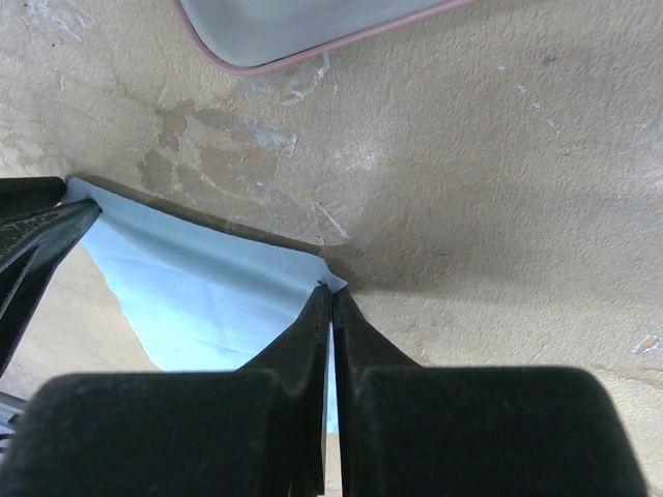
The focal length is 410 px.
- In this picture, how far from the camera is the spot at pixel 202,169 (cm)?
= 14.1
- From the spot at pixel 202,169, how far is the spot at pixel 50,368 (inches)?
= 11.5
